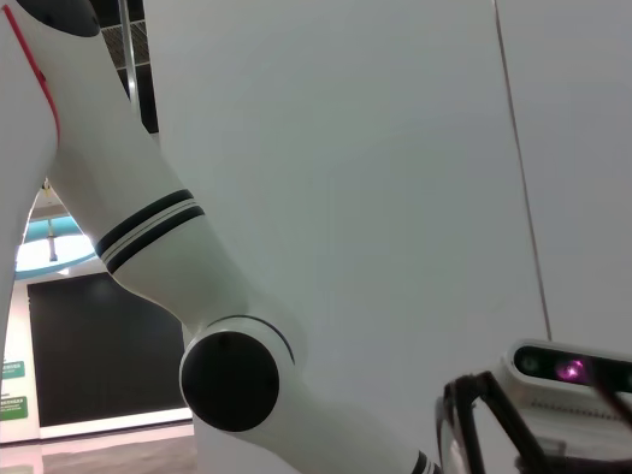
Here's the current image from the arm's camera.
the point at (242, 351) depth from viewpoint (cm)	43.4
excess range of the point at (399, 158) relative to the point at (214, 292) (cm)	27.1
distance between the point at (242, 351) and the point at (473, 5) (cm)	50.0
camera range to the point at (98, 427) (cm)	439.8
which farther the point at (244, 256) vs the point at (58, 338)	point at (58, 338)
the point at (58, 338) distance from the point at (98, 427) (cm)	59.3
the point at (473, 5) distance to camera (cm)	76.6
